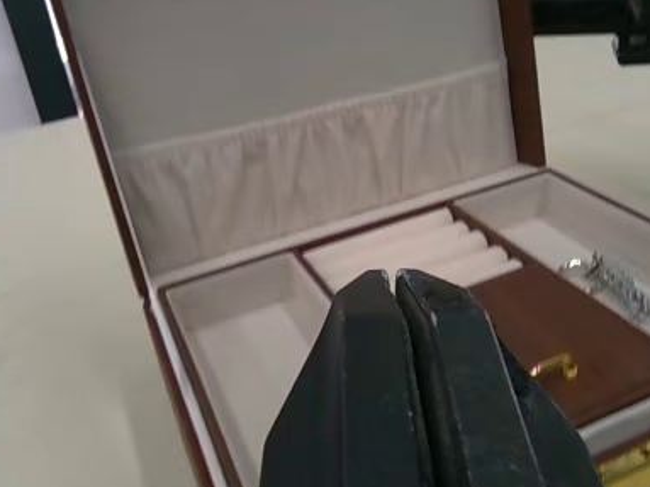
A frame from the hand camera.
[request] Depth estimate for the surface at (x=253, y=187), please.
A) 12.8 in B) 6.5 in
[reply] A
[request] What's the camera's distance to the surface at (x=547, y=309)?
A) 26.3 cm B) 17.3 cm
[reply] A
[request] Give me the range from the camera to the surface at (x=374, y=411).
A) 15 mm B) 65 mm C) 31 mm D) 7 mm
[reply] B
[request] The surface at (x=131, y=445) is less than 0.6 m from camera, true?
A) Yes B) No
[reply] A
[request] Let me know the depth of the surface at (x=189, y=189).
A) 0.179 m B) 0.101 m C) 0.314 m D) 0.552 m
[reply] C
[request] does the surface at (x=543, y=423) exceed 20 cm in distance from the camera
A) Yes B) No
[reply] B
